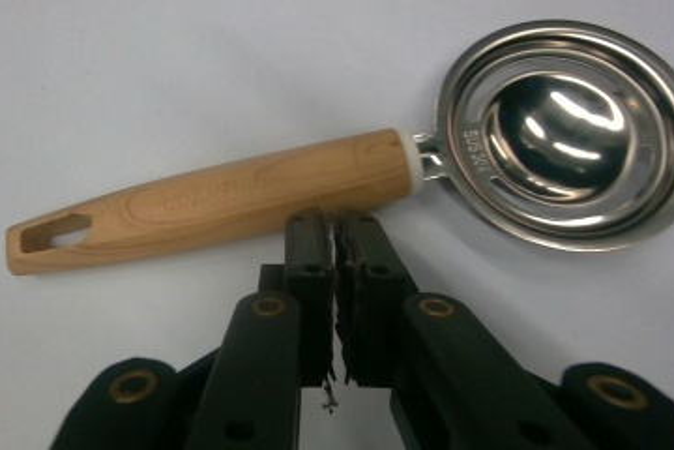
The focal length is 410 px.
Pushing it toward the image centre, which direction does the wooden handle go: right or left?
right
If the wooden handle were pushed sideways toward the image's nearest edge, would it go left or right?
left
